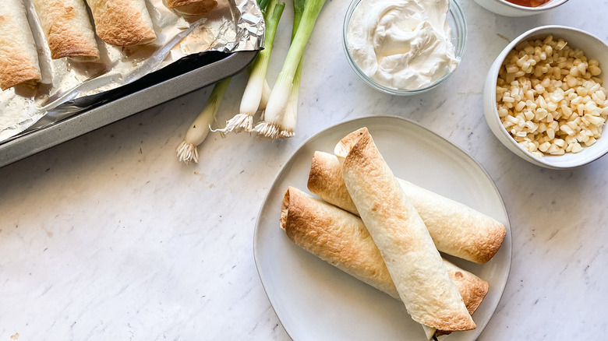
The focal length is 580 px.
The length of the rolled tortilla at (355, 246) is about 167mm.
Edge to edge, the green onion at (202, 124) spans 15mm.
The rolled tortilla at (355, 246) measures 37mm across.
